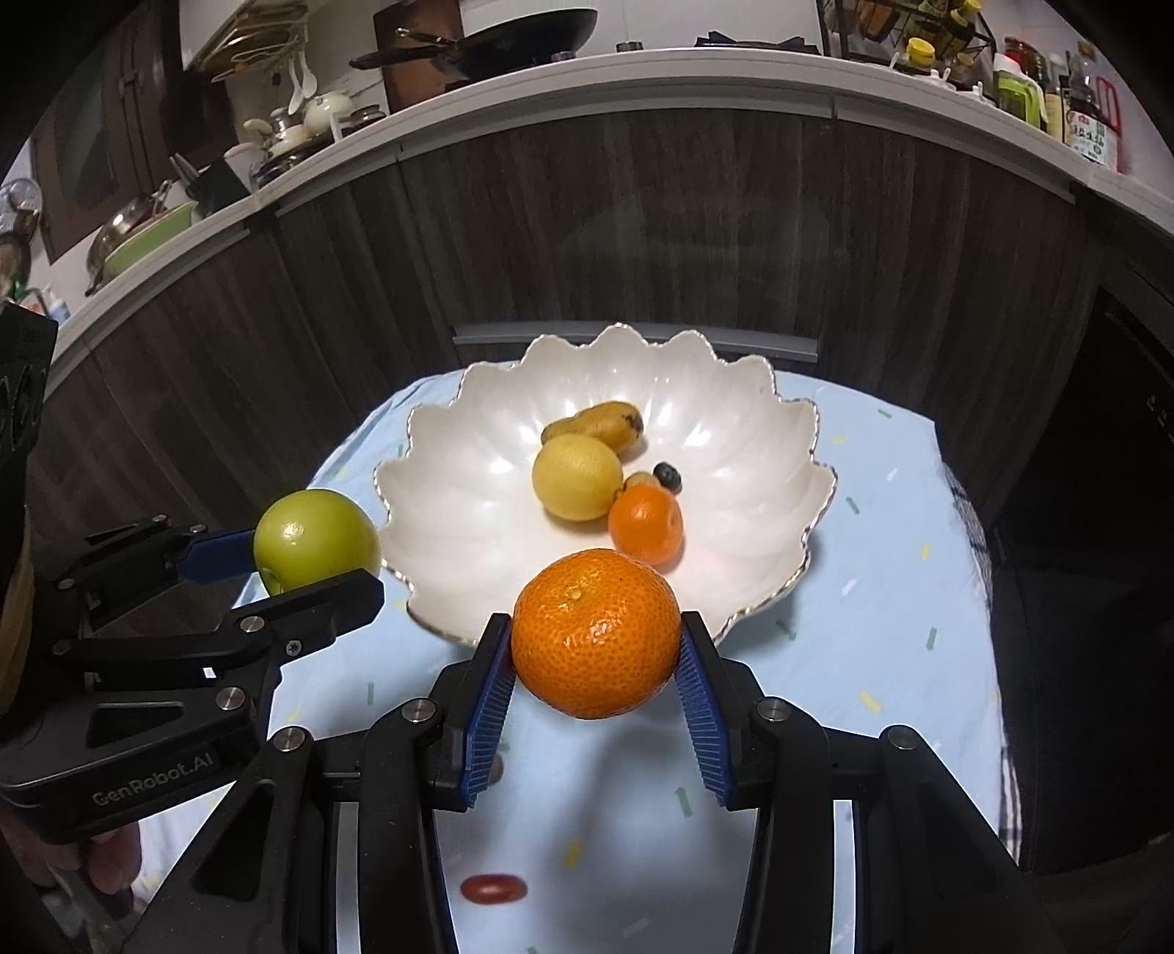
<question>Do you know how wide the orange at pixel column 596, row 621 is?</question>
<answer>~4.0 centimetres</answer>
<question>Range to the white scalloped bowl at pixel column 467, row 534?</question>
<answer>~30.2 centimetres</answer>
